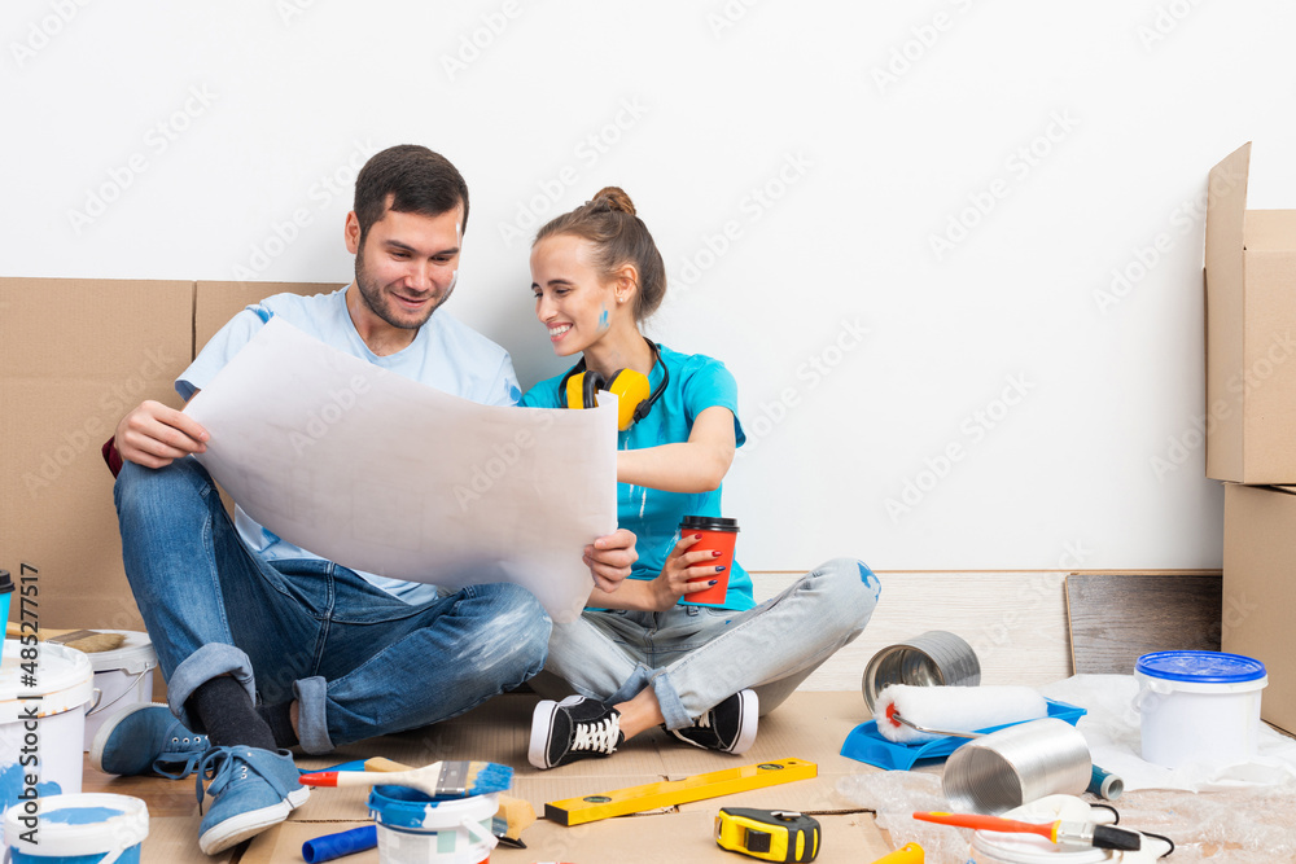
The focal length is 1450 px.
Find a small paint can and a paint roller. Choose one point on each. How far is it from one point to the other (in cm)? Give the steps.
Small paint can: at (1018, 767), depth ≈ 160.0 cm
Paint roller: at (951, 710), depth ≈ 186.1 cm
Difference in the image plane ≈ 2.2 cm
Depth difference = 186.1 - 160.0 = 26.1 cm
Straight-line distance = √(difference in the image plane² + depth difference²) = √(2.2² + 26.1²) = 26.2 cm
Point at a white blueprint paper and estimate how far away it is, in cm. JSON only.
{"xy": [407, 469], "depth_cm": 169.5}
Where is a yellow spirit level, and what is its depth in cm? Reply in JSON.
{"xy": [677, 790], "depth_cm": 169.4}
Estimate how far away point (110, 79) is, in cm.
223.4
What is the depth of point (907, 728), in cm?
186.7
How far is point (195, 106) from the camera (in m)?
2.244
